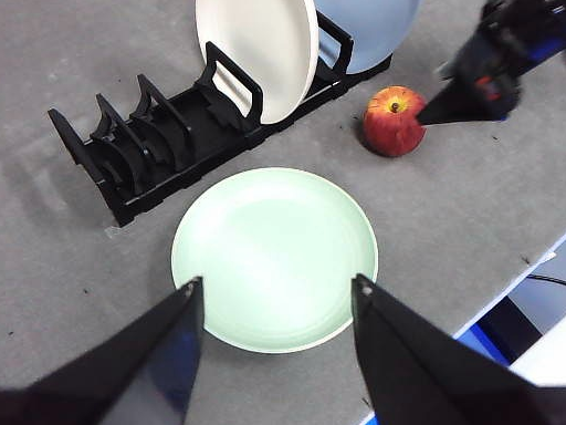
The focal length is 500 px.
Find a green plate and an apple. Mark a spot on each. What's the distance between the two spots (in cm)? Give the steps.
Green plate: pixel (273, 256), depth ≈ 51.0 cm
Apple: pixel (392, 120), depth ≈ 53.8 cm
Difference in the image plane ≈ 19.1 cm
Depth difference = 53.8 - 51.0 = 2.8 cm
Straight-line distance = sqrt(difference in the image plane^2 + depth difference^2) = sqrt(19.1^2 + 2.8^2) = 19.3 cm
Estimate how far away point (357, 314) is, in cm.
12.4
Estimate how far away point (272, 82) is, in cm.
56.8
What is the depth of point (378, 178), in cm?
57.0
